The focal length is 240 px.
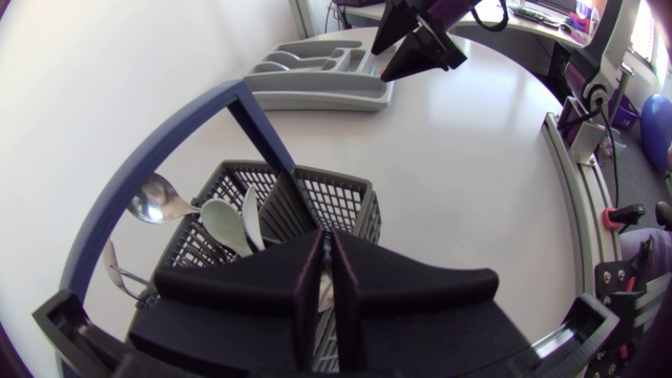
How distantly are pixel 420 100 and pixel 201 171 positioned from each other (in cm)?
43.6

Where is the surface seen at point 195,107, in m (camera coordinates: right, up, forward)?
(-0.064, 0.031, 0.102)

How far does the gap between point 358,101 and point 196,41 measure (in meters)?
0.61

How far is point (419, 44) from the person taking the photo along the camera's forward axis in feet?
0.64

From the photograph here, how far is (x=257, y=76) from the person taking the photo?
0.51m

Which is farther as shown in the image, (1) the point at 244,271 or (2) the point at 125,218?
(2) the point at 125,218

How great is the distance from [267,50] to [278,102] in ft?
2.18

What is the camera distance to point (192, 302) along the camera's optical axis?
0.04 meters

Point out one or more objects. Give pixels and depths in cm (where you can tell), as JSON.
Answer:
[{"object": "fork", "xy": [120, 275]}, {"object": "blue handle", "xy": [158, 158], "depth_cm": 8.4}, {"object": "pale spoon", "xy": [227, 227], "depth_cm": 13.9}, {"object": "metal spoon", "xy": [158, 197], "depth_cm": 15.7}]

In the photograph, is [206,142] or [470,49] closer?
[206,142]

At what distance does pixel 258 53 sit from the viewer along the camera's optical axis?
907 millimetres

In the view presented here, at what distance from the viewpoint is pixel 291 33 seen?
3.604 ft

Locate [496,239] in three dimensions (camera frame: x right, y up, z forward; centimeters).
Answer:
(19.7, -8.0, 21.7)

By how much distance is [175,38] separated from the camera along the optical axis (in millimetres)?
530

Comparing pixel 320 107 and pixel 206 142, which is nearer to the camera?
pixel 320 107

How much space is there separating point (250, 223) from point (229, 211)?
0.056 ft

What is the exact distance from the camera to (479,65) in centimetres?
46.1

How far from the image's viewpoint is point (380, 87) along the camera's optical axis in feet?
1.41
